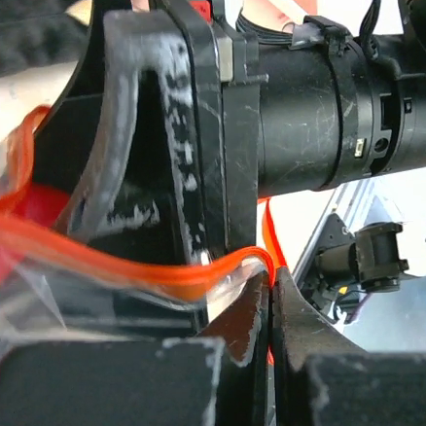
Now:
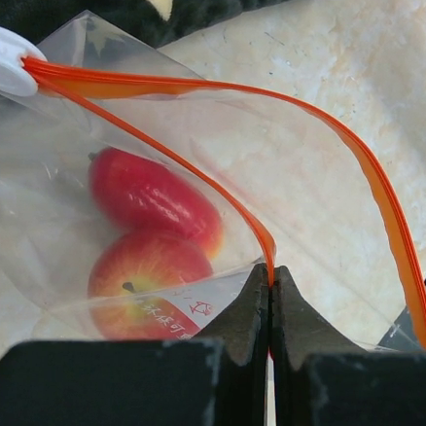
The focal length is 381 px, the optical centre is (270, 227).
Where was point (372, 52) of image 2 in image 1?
hidden
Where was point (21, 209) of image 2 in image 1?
out of view
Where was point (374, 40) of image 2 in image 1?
hidden
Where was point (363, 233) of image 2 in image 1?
hidden
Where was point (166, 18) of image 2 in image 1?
out of view
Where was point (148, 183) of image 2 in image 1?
out of view
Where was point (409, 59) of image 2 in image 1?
hidden
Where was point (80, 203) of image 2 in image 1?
out of view
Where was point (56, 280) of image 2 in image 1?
out of view
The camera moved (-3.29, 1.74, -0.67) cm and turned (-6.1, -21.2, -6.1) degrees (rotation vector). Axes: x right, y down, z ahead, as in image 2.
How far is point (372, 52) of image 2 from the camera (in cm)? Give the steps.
In image 1: hidden, so can't triangulate
Depth: about 45.6 cm
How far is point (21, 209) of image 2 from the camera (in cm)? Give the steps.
In image 1: out of view, so can't triangulate
Depth: about 28.8 cm
